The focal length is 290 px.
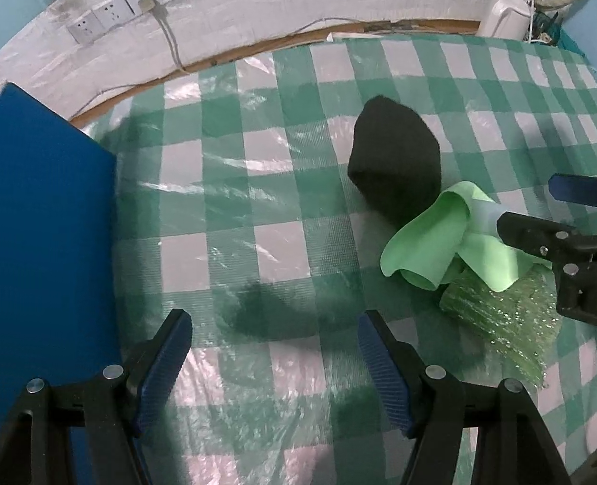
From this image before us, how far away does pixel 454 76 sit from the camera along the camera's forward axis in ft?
0.631

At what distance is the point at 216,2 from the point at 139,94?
1.794 feet

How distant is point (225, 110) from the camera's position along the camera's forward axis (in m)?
0.191

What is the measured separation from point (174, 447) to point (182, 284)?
0.106 m

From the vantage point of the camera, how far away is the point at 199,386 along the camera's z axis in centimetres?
14.8

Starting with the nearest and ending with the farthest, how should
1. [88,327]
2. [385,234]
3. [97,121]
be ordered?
1. [88,327]
2. [385,234]
3. [97,121]

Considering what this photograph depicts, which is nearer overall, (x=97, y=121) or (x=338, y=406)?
(x=338, y=406)

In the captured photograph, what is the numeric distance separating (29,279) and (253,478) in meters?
0.167

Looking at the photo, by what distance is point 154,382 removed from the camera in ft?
0.230

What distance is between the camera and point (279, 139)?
18.9cm

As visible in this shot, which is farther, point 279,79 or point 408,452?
point 279,79

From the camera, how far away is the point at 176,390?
0.479ft

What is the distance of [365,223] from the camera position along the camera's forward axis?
17.9cm

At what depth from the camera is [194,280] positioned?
0.165 meters

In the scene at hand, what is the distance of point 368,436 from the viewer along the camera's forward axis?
0.145 m

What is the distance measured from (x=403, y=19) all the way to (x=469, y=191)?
81.1cm

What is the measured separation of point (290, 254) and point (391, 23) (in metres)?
0.850

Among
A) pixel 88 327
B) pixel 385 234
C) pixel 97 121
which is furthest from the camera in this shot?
pixel 97 121

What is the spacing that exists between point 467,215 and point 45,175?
241 millimetres

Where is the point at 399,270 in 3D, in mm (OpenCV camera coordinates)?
(60, 16, 163)

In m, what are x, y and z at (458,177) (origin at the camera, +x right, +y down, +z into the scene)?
(0.116, -0.045, 0.184)

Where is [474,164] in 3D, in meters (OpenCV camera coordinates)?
(0.133, -0.057, 0.185)
